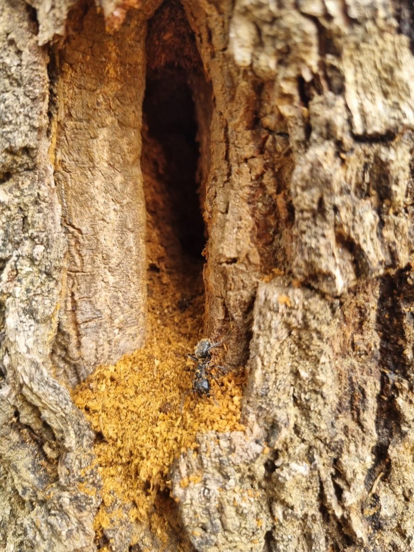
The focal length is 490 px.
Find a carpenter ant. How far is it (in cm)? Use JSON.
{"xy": [202, 366], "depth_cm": 8.6}
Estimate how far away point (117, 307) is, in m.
0.09
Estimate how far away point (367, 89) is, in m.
0.07
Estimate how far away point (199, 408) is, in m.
0.08
